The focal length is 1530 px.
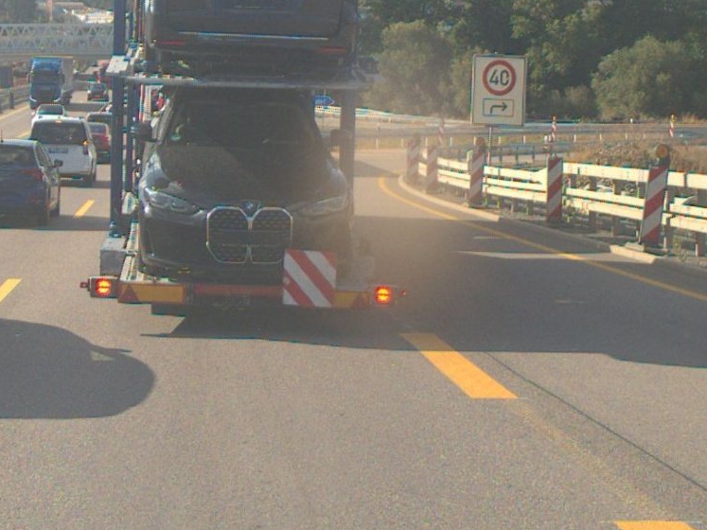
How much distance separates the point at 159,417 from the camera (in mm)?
8714

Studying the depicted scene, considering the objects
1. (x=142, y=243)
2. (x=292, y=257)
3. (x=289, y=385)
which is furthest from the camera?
(x=142, y=243)

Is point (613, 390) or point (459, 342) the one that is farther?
point (459, 342)

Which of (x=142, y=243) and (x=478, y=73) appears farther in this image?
(x=478, y=73)

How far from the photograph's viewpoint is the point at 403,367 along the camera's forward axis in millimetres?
10930

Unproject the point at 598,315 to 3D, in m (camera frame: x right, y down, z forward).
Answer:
(2.28, 0.44, 14.63)

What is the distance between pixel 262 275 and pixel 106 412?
517cm

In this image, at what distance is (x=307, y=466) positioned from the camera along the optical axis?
757 cm

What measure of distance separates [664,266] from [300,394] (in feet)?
38.1

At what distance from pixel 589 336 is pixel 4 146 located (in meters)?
15.2

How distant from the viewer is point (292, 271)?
11.9m

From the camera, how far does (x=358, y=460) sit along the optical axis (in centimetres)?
774

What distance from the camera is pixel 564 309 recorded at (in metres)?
15.0

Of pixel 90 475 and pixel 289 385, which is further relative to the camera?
pixel 289 385

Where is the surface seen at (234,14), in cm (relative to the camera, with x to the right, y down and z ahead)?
(-100, -200, 1272)

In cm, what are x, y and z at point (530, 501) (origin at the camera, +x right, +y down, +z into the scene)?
(78, 100, 700)

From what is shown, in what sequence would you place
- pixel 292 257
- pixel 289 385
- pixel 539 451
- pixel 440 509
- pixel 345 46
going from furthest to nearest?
1. pixel 345 46
2. pixel 292 257
3. pixel 289 385
4. pixel 539 451
5. pixel 440 509

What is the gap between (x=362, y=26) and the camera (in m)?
15.7

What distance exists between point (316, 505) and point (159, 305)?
6069 mm

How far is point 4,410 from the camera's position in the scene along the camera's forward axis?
8913mm

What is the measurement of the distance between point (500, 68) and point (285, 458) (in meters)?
29.4

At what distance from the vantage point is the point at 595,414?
926cm

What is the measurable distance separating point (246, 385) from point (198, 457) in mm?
2201
